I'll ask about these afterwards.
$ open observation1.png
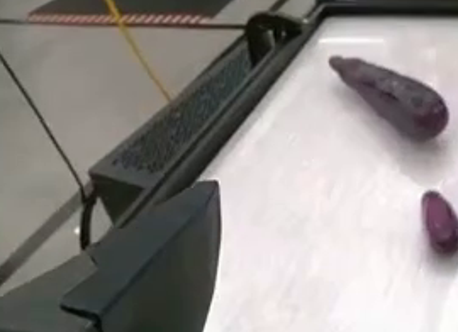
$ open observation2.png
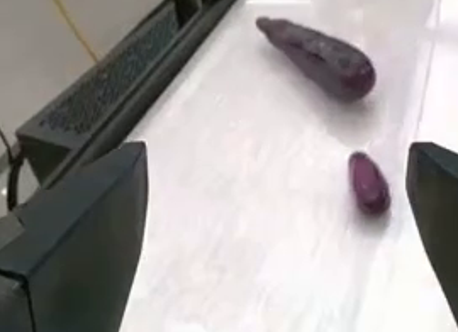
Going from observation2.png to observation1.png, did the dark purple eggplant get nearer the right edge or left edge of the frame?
Right edge
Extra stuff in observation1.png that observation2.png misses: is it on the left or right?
Left
